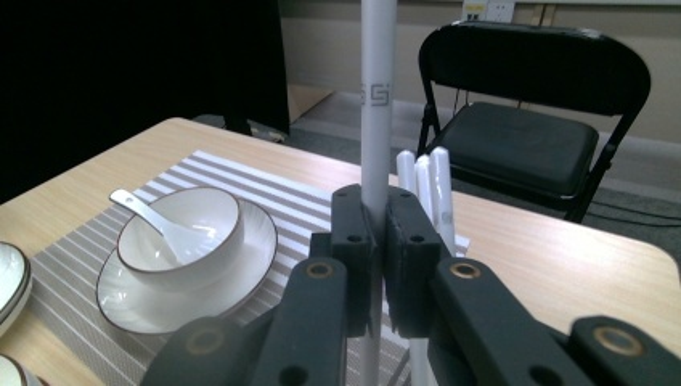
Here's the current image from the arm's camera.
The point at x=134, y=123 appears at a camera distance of 59.0 inches.
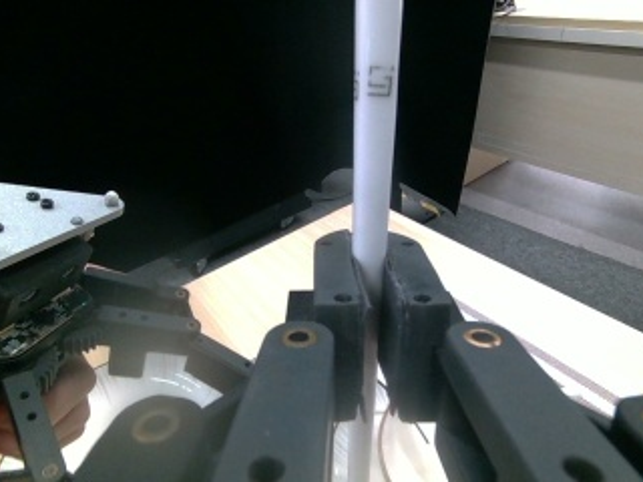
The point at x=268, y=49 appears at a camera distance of 54.1 inches.
